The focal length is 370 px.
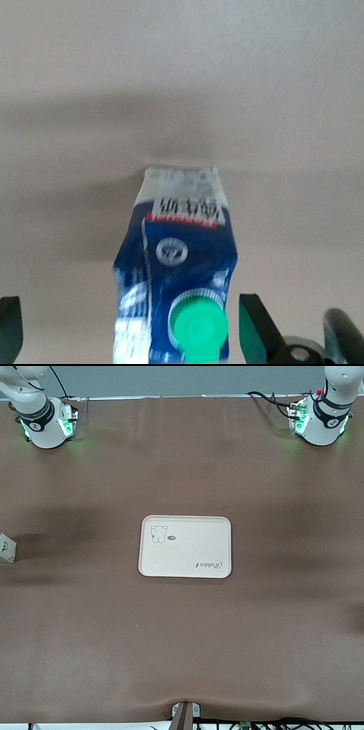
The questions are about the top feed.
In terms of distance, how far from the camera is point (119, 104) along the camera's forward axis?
1.176ft

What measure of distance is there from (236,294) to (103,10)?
33.4 centimetres

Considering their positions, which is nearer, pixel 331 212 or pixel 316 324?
pixel 331 212

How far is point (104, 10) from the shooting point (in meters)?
0.330

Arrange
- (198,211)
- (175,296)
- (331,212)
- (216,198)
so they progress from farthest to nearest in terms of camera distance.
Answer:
(331,212) → (216,198) → (198,211) → (175,296)

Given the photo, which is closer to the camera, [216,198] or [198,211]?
[198,211]

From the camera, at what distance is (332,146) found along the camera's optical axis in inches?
14.88

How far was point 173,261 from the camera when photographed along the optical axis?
0.675 ft

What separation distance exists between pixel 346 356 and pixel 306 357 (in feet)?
0.053

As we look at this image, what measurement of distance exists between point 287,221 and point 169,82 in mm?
192

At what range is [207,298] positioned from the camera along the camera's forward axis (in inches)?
7.93

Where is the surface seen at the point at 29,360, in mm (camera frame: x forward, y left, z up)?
(459, 193, -226)

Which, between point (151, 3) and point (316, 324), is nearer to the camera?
point (151, 3)

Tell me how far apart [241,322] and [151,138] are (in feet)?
0.818

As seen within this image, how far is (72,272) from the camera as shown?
1.374ft

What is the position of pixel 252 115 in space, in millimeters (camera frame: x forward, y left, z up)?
(366, -69, 65)

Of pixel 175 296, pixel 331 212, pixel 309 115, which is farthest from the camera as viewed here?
pixel 331 212

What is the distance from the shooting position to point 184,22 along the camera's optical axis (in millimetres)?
336

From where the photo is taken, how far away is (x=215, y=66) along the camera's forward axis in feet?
1.146

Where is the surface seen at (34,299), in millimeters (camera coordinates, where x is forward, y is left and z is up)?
(430, 175, -140)

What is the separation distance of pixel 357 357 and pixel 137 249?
126mm

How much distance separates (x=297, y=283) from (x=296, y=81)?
22.3 cm

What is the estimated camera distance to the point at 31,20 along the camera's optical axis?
0.330 m
